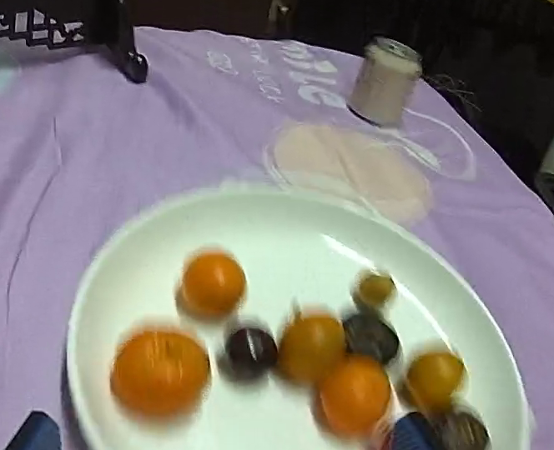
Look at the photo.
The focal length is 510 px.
Figure out whether pixel (x=187, y=367) or pixel (x=272, y=4) is nearer the camera. Tell me briefly.
Answer:
Going with pixel (x=187, y=367).
the depth at pixel (x=526, y=58), in metres? Tell me briefly.
Answer:
Looks like 1.343 m.
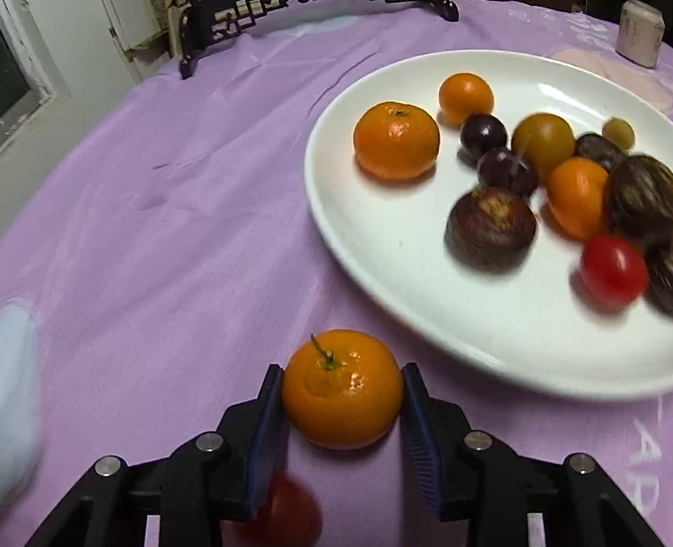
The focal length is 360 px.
Figure out whether pixel (x=483, y=40) or pixel (x=189, y=366) is nearer the camera. Tell me briefly.
Answer:
Going with pixel (x=189, y=366).
the depth at pixel (x=245, y=167), in metres? Tell me briefly.
Answer:
Looks like 0.224 m.
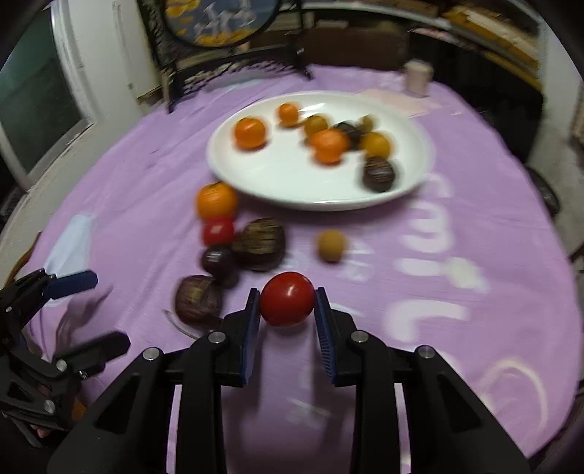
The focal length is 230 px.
Figure out whether pixel (x=415, y=281) or pixel (x=176, y=260) is nearer the camera. Tell me briefly.
Answer:
Going with pixel (x=415, y=281).
the depth at pixel (x=465, y=331), in metres? Tell me briefly.
Answer:
Looks like 0.118 m.
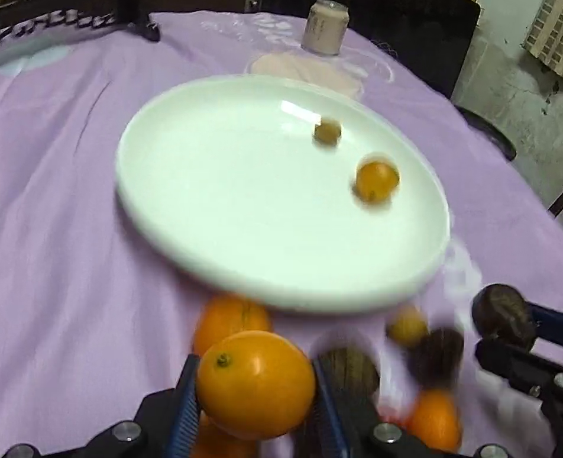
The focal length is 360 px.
Figure out whether pixel (x=513, y=380) or pixel (x=308, y=446) is nearer the camera. Tell me briefly.
Answer:
Going with pixel (x=513, y=380).
the depth at pixel (x=340, y=160), in metres? Tell me briefly.
Answer:
Looks like 0.327 m.
